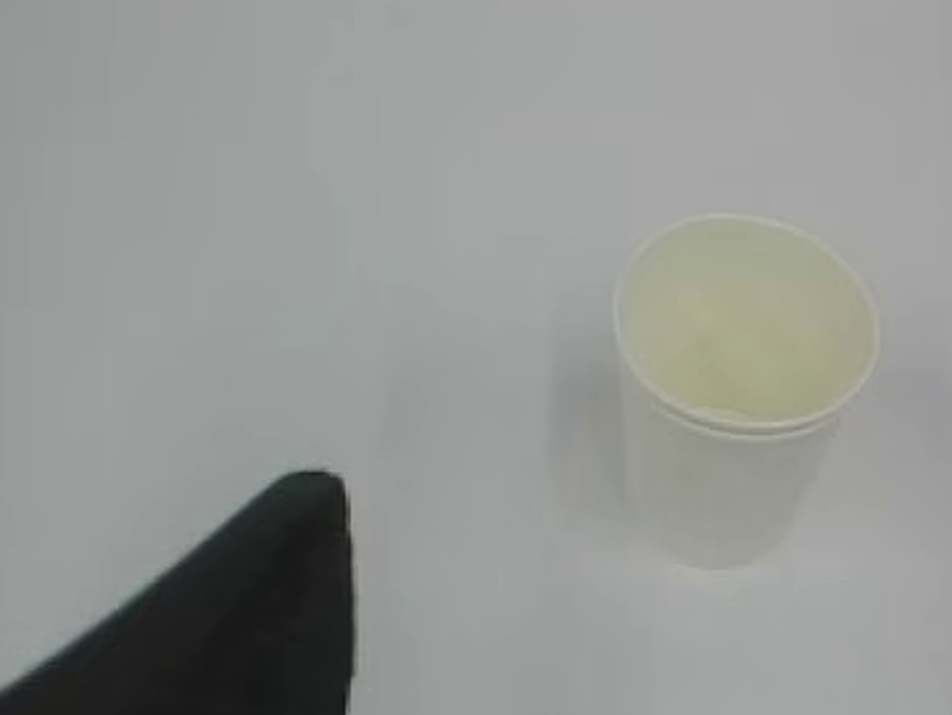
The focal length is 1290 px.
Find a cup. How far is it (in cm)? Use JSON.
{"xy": [747, 328], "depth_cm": 39.4}
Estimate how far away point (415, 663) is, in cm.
36.2
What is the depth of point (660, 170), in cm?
51.0
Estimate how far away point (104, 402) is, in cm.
41.5
